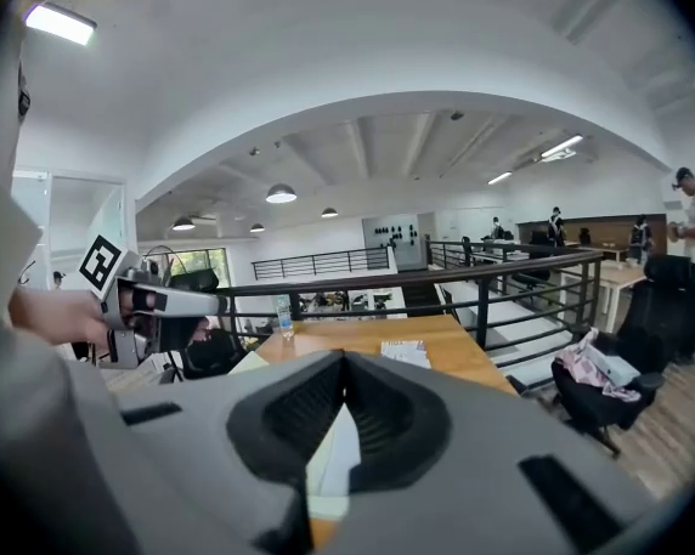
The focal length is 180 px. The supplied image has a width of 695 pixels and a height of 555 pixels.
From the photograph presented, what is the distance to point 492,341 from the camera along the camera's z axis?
6.742 feet

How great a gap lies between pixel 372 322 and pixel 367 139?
4419 millimetres

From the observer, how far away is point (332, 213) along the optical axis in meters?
5.673

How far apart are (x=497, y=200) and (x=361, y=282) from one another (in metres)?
7.768

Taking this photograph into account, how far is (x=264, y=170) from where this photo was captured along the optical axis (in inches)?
167.46

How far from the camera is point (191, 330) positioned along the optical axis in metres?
0.208

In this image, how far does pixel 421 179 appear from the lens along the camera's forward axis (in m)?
6.010

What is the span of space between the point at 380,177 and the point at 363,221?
1869 mm

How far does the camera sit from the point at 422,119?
2.844 metres

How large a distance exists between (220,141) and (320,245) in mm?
6266

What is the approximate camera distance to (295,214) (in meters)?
6.892

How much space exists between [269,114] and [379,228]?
6.739 m

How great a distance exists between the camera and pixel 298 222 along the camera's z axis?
6.999 m

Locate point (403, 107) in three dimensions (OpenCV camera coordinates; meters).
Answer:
(0.407, -1.195, 0.963)

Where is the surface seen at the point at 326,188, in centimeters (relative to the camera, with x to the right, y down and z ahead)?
(-81.2, -336.8, 646.8)

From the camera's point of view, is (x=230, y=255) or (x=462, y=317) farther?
(x=230, y=255)

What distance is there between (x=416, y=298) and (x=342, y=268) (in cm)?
329.1

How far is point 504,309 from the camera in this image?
222.5 cm

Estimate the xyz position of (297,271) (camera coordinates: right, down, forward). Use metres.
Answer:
(-2.148, -0.247, 7.642)

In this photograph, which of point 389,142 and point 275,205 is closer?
point 389,142

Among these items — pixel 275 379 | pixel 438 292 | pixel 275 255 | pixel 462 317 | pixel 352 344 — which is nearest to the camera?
pixel 275 379

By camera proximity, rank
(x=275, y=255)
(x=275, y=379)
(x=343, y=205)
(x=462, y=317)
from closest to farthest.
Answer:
(x=275, y=379) < (x=462, y=317) < (x=343, y=205) < (x=275, y=255)

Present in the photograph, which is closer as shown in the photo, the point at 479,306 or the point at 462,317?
the point at 479,306
